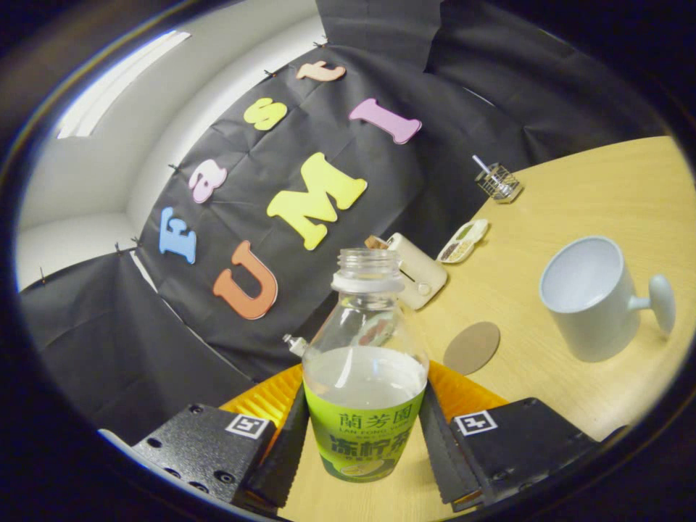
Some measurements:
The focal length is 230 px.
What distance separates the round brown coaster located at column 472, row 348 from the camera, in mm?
284
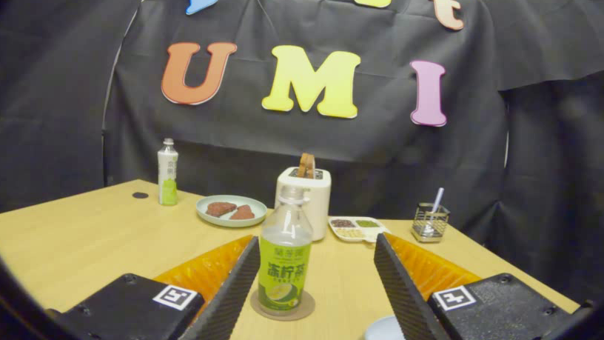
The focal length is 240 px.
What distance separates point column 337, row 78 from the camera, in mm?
793
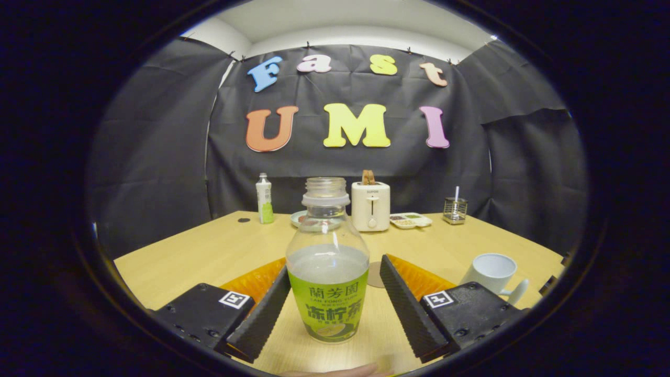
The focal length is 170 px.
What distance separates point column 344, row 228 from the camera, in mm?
122
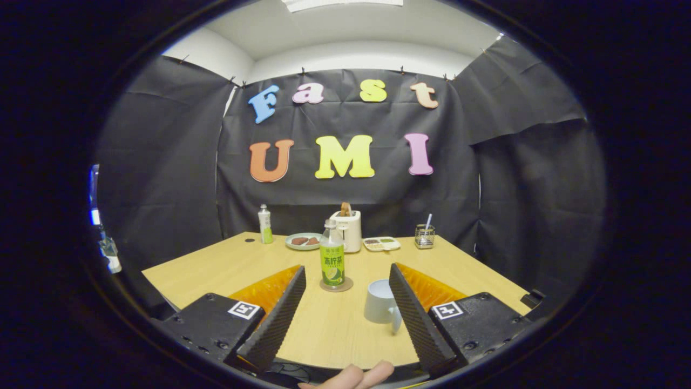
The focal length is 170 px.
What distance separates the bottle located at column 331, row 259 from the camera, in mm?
401
